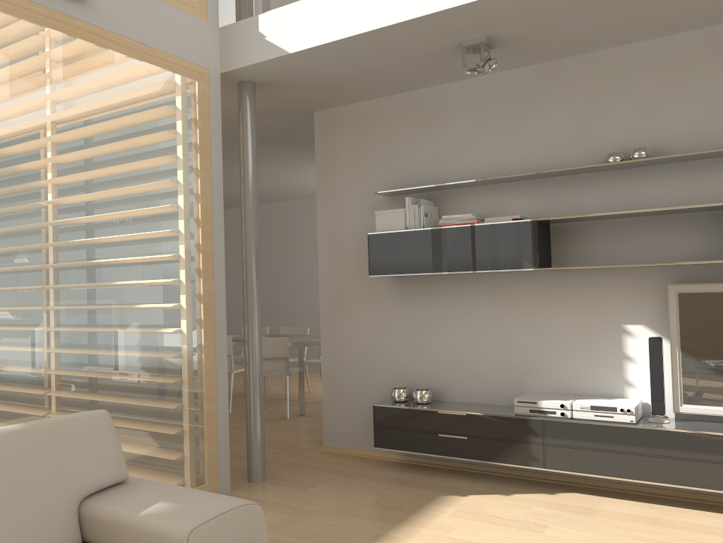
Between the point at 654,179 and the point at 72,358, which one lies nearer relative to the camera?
the point at 72,358

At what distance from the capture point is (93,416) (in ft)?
7.63

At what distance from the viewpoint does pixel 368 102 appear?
4771mm

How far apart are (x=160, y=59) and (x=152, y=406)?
6.56 ft

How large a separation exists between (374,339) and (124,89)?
2428 mm

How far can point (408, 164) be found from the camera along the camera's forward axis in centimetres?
459

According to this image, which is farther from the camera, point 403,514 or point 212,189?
point 212,189

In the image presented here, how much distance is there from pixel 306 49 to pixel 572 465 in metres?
2.91

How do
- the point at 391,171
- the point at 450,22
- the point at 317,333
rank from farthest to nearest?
the point at 317,333 → the point at 391,171 → the point at 450,22

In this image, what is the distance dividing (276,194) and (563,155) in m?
5.91

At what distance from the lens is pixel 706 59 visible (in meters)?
3.58

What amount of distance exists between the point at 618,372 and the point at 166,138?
3.06 metres

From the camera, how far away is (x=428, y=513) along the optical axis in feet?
11.5

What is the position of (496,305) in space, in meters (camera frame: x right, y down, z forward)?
(0.91, 0.23, 4.22)

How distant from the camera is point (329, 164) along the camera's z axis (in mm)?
4961

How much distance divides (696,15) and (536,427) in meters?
2.48

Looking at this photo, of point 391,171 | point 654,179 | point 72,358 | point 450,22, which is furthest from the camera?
point 391,171

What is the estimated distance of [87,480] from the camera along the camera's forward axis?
2.18 meters

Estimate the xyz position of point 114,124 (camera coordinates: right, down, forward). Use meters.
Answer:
(-1.34, -0.79, 3.38)

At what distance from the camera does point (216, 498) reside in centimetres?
213

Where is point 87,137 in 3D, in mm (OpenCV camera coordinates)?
(-1417, -693, 3244)

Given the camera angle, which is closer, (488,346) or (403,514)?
(403,514)

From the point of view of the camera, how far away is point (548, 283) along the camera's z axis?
13.3ft
